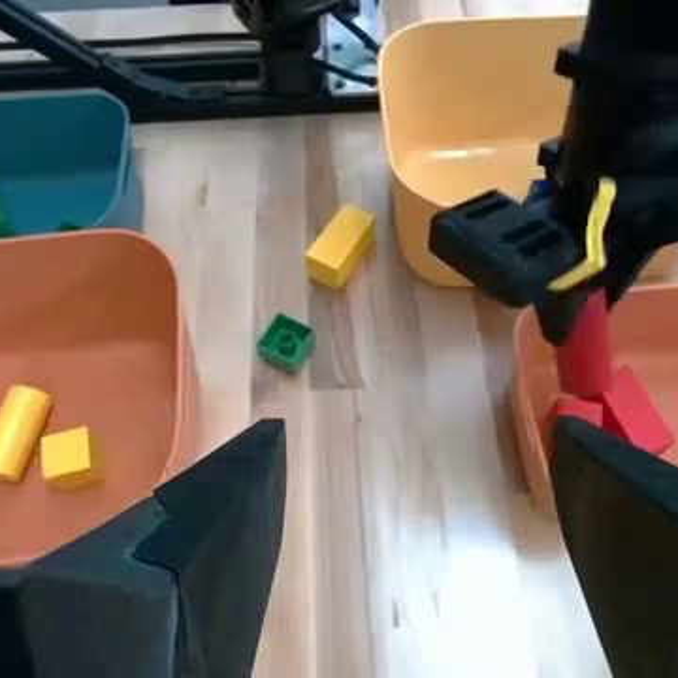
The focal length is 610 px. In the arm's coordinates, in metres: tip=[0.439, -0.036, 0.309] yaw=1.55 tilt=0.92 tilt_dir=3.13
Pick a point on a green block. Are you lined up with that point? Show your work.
Green block: at (287, 339)
Spot straight below the gripper: (376, 642)
Error right in the image: about -0.063 m
Error up in the image: about 0.199 m
Image right, in the arm's axes = (cos(yaw), sin(yaw)) = (cos(1.55), sin(1.55)) = (0.021, 1.000)
Image up, in the arm's axes = (-sin(yaw), cos(yaw)) = (-1.000, 0.021)
Move = error right * image right + error up * image up = -0.063 * (0.021, 1.000) + 0.199 * (-1.000, 0.021) = (-0.200, -0.059) m
Target = tip + move = (0.439, -0.036) + (-0.200, -0.059) = (0.239, -0.095) m
Length of the move = sqrt((-0.200)^2 + (-0.059)^2) = 0.209 m
Lined up (within 0.02 m)? 0.209 >= 0.02, so no
